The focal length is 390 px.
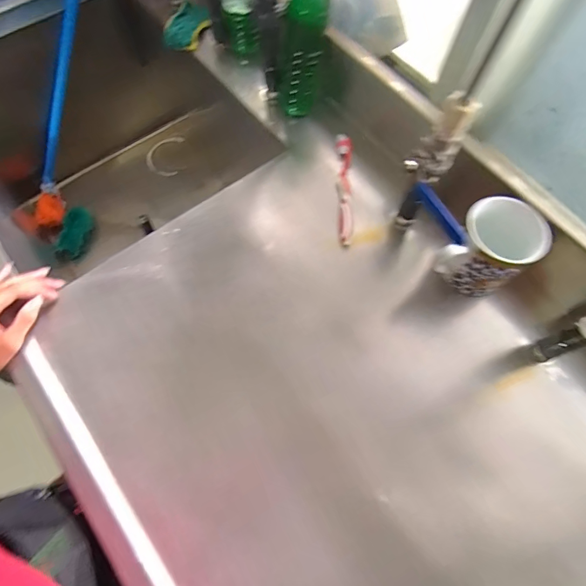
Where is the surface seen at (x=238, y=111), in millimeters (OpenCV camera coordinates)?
(-138, -456, 983)

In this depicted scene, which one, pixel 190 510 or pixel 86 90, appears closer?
pixel 190 510

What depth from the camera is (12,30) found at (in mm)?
693

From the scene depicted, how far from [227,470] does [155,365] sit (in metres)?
0.152

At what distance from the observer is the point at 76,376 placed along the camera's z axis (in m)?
0.465

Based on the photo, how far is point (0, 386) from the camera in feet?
3.966

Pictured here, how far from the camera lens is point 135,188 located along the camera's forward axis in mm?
974

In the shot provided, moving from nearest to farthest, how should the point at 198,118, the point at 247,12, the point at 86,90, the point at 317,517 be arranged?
the point at 317,517
the point at 247,12
the point at 86,90
the point at 198,118

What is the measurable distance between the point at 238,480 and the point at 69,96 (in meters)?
0.883

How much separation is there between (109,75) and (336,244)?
69.6 centimetres

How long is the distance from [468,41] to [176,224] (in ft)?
1.471

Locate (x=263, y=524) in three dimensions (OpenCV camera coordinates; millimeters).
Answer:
(-32, 252, 425)

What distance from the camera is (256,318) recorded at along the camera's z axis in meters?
0.498

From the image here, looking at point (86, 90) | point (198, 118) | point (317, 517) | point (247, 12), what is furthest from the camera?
point (198, 118)

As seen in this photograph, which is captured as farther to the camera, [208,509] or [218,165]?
[218,165]

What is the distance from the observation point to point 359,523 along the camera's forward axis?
16.60 inches

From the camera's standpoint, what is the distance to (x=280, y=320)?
0.501 metres

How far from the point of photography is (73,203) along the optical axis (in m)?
0.940

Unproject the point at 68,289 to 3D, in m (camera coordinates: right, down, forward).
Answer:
(-0.295, -0.005, 0.512)

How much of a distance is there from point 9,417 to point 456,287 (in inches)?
52.64

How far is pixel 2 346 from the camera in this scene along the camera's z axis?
455 mm

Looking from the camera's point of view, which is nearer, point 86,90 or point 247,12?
point 247,12

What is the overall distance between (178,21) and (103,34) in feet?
0.657
